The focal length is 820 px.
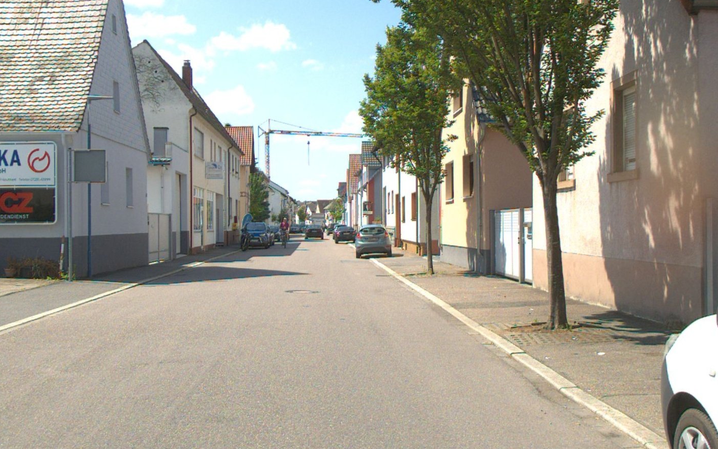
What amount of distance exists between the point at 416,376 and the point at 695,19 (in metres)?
6.29

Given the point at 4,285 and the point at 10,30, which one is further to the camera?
the point at 10,30

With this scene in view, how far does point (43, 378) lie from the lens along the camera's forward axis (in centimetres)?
821

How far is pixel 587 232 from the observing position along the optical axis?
50.4 feet

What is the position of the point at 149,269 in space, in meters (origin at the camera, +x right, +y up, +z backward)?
(-7.01, -1.44, -27.28)

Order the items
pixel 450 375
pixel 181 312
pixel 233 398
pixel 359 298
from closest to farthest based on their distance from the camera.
pixel 233 398 < pixel 450 375 < pixel 181 312 < pixel 359 298

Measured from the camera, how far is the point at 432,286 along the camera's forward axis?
780 inches

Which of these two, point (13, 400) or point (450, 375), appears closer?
point (13, 400)

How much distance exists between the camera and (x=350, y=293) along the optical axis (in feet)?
59.8

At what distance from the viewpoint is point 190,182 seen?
40210 millimetres

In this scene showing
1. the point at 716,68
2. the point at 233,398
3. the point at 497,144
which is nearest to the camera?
the point at 233,398

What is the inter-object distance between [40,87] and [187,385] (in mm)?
18026

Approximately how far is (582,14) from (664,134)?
10.0 ft

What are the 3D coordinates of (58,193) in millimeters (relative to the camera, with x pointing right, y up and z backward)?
(-8165, 809, -22086)

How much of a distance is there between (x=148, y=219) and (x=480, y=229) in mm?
13208

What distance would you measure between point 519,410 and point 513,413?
0.18ft

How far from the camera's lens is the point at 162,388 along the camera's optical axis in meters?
7.61

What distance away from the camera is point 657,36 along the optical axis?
40.2ft

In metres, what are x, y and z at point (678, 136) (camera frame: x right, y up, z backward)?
(4.46, 1.17, -11.66)

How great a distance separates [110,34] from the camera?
2581 centimetres

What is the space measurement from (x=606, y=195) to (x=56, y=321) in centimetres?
950

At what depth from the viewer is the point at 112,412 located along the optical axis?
6.68 metres
